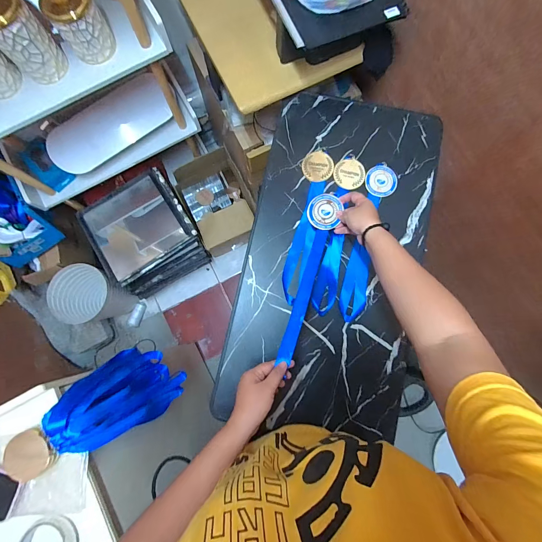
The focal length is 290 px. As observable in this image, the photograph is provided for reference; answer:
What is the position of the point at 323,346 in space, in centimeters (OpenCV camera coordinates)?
(11.6, 16.7, 64.4)

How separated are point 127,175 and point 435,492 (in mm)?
1345

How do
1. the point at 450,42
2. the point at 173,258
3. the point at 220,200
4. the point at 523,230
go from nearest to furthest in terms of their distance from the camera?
the point at 450,42
the point at 523,230
the point at 173,258
the point at 220,200

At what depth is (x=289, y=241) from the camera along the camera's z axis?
26.75 inches

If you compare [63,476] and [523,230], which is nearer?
[63,476]

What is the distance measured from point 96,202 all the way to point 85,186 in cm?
9.7

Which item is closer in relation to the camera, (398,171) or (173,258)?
(398,171)

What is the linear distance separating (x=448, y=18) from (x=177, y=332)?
1374mm

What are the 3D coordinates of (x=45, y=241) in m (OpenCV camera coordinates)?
(-0.814, -0.105, 1.049)

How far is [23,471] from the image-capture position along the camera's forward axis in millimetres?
474

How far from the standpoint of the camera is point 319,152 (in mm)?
698

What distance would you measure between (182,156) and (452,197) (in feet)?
3.664

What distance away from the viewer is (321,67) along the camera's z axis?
28.10 inches

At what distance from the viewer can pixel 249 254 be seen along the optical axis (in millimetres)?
670

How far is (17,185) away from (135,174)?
0.404m

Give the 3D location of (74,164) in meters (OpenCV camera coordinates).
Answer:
(-0.689, -0.374, 1.017)

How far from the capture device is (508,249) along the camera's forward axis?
0.751 metres

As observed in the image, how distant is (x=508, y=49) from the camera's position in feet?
1.751

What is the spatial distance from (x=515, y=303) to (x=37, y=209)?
59.11 inches

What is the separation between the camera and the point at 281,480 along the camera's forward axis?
0.287 metres

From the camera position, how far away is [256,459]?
320 millimetres

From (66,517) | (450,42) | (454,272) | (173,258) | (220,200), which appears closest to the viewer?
(66,517)

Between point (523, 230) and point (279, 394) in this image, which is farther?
point (523, 230)
